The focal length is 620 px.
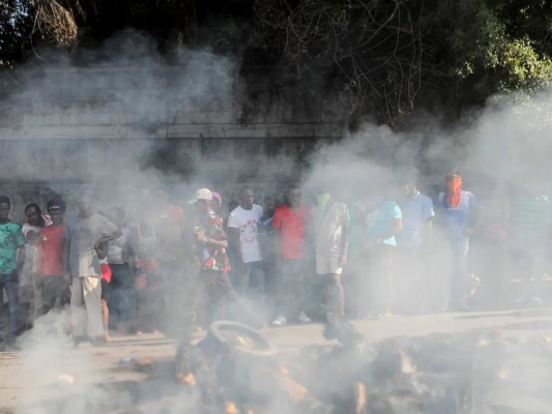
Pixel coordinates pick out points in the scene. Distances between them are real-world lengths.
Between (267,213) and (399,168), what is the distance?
160 centimetres

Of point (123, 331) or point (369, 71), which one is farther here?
point (369, 71)

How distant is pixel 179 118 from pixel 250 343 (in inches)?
156

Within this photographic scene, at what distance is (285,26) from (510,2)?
2818 mm

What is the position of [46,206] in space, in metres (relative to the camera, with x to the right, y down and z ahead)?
(-2.87, -0.01, 7.86)

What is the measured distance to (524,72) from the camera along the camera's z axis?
23.5 ft

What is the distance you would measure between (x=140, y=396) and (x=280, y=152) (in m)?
4.57

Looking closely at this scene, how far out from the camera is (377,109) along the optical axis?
7.72 metres

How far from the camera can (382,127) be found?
7.63 meters

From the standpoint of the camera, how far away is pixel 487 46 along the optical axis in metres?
7.12

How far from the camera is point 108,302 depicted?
654cm

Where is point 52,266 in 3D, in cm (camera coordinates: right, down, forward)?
(-217, 58, 611)

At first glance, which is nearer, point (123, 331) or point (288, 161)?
point (123, 331)

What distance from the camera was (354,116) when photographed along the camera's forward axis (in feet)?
25.7

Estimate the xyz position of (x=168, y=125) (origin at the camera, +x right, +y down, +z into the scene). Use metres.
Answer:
(-1.38, -1.04, 8.02)

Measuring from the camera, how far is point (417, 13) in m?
7.37

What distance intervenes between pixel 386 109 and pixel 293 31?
1.47m

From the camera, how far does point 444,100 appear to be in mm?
7829

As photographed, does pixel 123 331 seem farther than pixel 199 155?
No

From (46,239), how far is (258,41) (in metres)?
3.59

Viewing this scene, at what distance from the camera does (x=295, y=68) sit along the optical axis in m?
8.11
